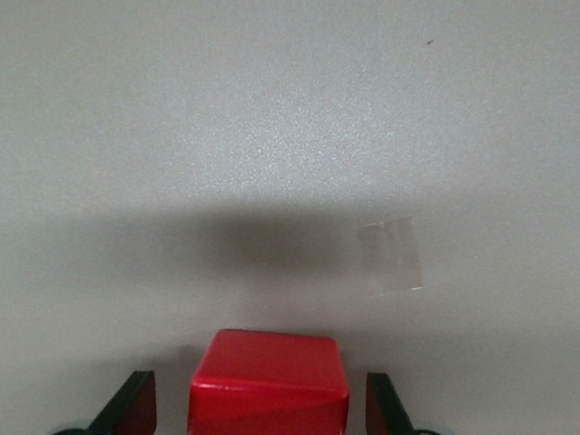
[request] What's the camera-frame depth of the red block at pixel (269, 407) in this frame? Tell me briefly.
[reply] 13.5 centimeters.
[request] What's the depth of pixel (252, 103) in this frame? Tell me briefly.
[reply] 17.6 centimeters.
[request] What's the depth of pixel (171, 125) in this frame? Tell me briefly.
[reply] 17.7 centimeters.
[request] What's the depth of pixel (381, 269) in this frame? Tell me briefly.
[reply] 18.1 centimeters.
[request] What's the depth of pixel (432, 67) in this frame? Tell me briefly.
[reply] 17.7 centimeters.
